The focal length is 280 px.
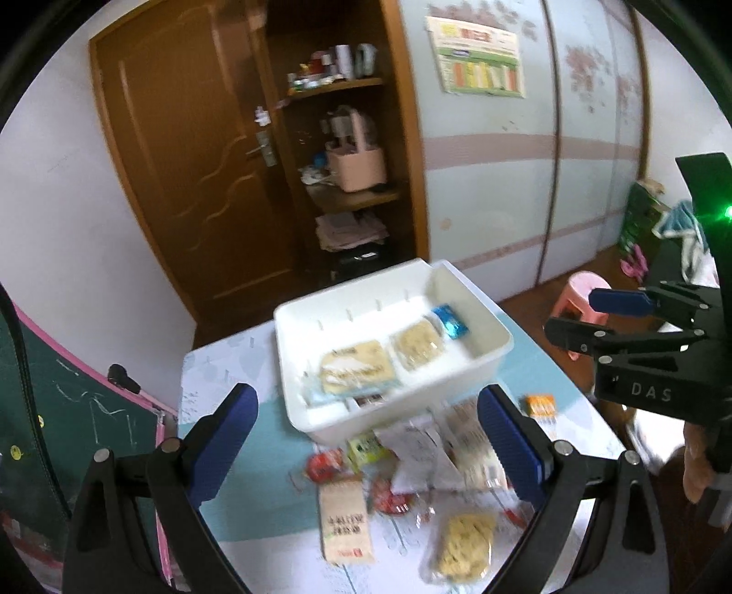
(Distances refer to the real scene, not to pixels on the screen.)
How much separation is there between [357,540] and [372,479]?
87mm

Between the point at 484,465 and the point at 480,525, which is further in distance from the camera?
the point at 484,465

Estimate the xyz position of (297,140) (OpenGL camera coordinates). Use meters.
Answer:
(-0.317, 0.809, -1.139)

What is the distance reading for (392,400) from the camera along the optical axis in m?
0.311

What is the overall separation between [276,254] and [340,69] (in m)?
1.033

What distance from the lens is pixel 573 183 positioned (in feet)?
3.394

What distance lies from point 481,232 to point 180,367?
158.0cm

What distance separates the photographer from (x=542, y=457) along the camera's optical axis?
2.39 inches

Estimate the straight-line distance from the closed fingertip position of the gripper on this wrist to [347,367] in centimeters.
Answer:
28.8

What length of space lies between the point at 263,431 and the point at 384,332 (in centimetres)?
26.9

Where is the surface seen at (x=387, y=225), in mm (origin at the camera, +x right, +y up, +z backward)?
(100, 364, -1164)

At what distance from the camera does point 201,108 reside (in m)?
0.880

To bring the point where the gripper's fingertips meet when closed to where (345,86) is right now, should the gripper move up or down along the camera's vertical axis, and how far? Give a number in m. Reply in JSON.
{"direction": "up", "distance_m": 0.688}

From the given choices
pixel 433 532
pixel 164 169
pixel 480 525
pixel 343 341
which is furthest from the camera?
pixel 164 169

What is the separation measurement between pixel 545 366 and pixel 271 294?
1529 millimetres

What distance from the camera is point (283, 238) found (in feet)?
4.765

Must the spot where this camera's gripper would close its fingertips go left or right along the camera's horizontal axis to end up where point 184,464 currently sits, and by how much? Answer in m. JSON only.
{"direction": "left", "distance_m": 0.052}

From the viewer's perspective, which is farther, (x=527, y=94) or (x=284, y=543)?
(x=527, y=94)

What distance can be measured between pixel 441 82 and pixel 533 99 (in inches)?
17.80

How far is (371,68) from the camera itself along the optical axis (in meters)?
0.627

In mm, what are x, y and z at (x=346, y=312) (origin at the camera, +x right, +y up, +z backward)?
(-33, -5, -516)

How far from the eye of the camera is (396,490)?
0.254 m

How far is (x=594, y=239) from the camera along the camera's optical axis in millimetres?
1382

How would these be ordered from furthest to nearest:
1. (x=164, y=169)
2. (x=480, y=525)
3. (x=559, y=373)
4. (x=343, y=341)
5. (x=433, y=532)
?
1. (x=164, y=169)
2. (x=343, y=341)
3. (x=559, y=373)
4. (x=433, y=532)
5. (x=480, y=525)

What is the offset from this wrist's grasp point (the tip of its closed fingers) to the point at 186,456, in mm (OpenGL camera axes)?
(-52, -9, 68)

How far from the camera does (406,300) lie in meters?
0.543

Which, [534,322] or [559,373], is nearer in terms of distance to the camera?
[559,373]
